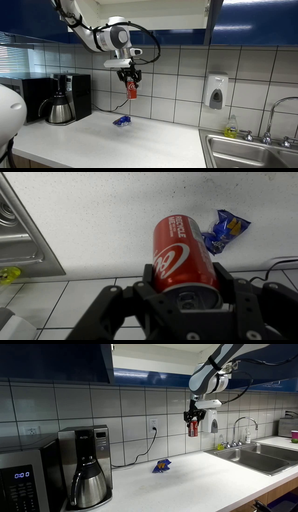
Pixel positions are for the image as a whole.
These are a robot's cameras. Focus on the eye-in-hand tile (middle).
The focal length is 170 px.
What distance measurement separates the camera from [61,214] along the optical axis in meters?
0.510

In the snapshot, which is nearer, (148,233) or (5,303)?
(148,233)

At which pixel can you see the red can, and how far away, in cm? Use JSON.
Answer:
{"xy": [180, 250], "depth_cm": 13.7}

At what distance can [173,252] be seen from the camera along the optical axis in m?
0.138

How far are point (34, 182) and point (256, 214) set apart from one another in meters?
0.601

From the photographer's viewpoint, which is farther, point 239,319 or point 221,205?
point 221,205

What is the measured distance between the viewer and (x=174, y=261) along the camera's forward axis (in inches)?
5.11

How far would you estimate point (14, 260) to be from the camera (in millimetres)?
649

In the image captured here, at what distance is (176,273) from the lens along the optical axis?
0.122 metres

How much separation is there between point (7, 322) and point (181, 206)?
567 mm

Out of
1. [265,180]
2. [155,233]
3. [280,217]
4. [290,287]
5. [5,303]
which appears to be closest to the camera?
[155,233]

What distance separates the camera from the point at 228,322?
0.088 meters

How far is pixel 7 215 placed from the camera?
2.143 feet

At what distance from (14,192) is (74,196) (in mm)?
174

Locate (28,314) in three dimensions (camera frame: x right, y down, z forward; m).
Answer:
(-0.418, 0.201, 0.585)

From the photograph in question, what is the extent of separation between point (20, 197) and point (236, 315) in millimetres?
604

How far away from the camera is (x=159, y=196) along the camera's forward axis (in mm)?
451

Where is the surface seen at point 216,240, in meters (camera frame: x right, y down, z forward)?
(0.173, -0.040, 0.446)
